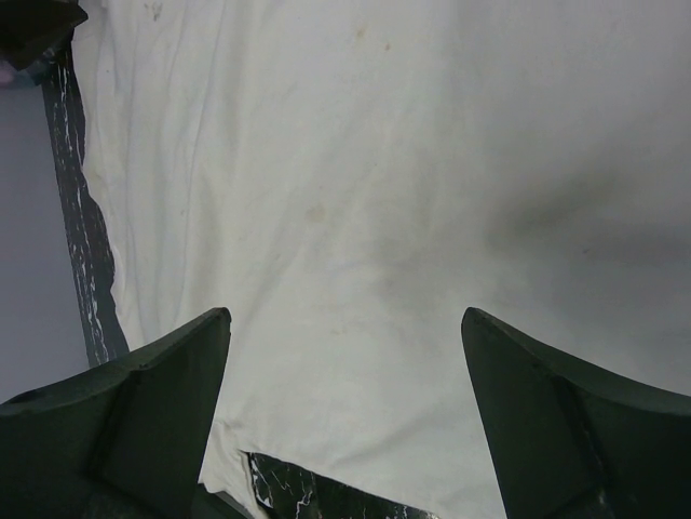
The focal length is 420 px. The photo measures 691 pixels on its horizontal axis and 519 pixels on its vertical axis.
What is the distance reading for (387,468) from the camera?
0.763 ft

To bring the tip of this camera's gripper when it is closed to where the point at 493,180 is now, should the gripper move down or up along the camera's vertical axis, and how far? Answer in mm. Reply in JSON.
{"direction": "up", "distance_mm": 52}

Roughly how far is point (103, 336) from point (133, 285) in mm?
194

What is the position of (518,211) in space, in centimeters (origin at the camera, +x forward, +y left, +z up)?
(15.9, -6.4, 2.0)

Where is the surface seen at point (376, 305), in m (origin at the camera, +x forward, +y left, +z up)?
(0.220, -0.014, -0.021)

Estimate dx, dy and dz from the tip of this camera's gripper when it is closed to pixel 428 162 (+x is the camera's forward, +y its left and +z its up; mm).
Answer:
(35, -36, 63)

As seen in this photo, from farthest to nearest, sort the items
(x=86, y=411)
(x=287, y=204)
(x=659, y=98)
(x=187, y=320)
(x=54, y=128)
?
(x=54, y=128), (x=187, y=320), (x=287, y=204), (x=659, y=98), (x=86, y=411)

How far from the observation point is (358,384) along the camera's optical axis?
238 mm

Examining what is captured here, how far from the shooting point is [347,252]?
0.23 meters

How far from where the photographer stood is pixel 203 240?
1.093 ft

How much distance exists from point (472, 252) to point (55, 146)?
717mm

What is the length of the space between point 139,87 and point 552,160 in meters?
0.38

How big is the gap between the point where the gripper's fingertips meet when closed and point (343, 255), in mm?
84

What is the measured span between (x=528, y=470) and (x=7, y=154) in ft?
2.75

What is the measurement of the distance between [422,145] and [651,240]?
9.4 centimetres

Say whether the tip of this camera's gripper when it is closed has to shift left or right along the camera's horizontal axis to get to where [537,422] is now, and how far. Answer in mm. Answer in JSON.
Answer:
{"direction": "right", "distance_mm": 42}

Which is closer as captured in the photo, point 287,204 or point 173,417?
point 173,417

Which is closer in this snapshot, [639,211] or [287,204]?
[639,211]

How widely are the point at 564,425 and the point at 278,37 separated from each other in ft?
0.80

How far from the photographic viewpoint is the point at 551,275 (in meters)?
0.16

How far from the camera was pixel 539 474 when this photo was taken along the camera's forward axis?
9.1cm

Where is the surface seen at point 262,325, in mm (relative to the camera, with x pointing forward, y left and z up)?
(297, 61, -43)

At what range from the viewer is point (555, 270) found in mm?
155

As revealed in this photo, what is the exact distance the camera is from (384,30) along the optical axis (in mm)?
191

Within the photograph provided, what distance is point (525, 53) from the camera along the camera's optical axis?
14.9cm

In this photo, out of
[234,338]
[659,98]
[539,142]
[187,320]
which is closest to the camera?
[659,98]

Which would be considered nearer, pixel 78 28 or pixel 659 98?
pixel 659 98
